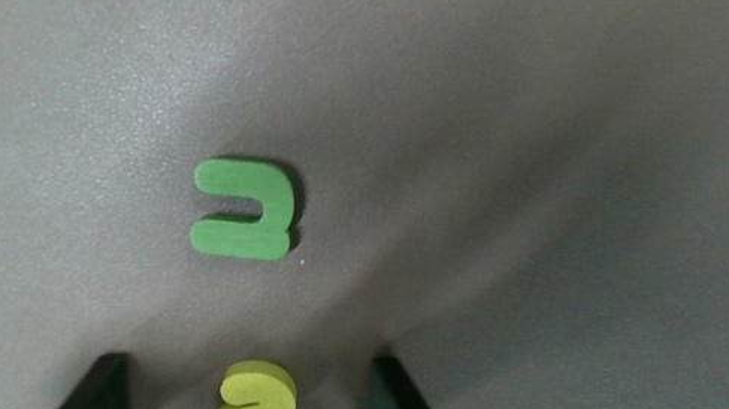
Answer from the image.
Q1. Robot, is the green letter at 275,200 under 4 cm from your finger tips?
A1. nope

